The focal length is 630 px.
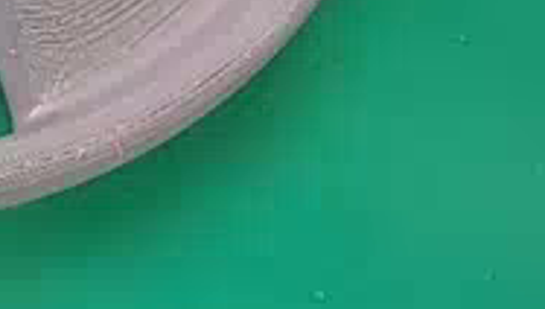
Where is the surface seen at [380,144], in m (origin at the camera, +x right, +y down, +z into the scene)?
(0.039, -0.003, 0.244)

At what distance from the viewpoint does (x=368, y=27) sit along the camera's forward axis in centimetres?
23.9

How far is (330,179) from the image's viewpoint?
0.764ft

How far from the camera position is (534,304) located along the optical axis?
29.1 centimetres

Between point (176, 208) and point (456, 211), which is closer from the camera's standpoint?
point (176, 208)

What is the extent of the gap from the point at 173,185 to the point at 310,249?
0.059 m

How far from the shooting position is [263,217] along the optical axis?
8.62 inches

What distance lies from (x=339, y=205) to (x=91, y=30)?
0.379ft

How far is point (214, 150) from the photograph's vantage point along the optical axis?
0.209 meters

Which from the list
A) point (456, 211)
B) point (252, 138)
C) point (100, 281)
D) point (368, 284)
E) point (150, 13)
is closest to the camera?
point (150, 13)

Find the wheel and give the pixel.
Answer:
(83, 135)

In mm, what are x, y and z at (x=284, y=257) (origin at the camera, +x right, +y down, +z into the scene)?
(3, 37, 224)

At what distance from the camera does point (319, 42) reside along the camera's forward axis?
0.750ft

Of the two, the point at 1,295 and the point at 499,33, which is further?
the point at 499,33

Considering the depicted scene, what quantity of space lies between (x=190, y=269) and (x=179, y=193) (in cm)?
2.6

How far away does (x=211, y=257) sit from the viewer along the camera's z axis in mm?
209

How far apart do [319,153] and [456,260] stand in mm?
81

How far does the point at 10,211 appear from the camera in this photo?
17.5 cm
